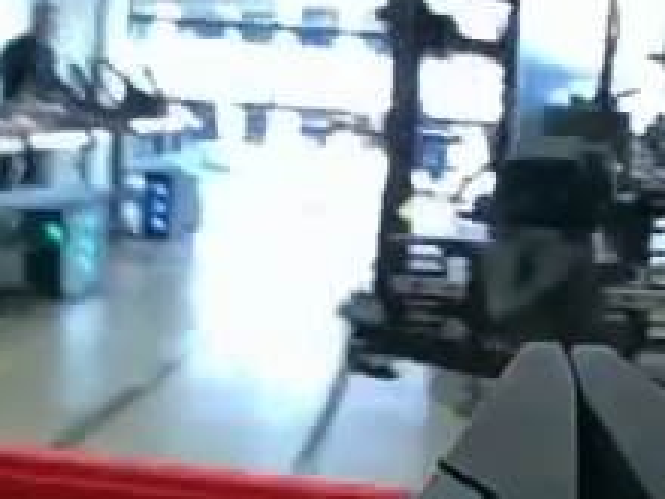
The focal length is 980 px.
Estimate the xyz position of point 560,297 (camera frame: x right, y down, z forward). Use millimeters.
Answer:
(124, 26, 518)

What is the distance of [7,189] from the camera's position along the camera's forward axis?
15.649 feet

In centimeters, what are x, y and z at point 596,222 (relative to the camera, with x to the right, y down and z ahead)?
(15.8, -1.6, 56.7)

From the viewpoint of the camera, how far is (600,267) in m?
0.537

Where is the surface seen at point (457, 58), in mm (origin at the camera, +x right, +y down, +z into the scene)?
(168, -253, 1279)

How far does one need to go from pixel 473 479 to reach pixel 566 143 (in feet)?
1.676

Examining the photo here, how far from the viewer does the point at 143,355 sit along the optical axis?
401.8cm

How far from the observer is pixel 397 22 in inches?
48.24

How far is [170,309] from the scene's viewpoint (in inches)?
182.84

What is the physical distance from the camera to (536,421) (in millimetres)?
82

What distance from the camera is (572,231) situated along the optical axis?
1.780 feet

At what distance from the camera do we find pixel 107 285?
16.424 feet

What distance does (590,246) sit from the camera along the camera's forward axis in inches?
20.71
